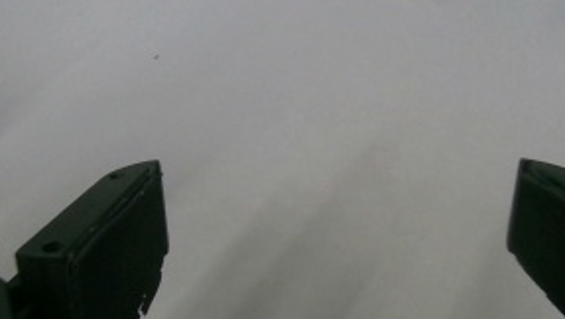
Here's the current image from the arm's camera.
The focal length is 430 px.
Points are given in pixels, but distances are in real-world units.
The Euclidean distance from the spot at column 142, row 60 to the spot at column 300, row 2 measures 0.075 meters.
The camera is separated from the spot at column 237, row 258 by 0.140 meters.
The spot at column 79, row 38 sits 0.185 meters from the camera.
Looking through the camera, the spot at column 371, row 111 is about 0.168 meters away.
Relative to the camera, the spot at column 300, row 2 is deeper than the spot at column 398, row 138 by 0.035 meters.
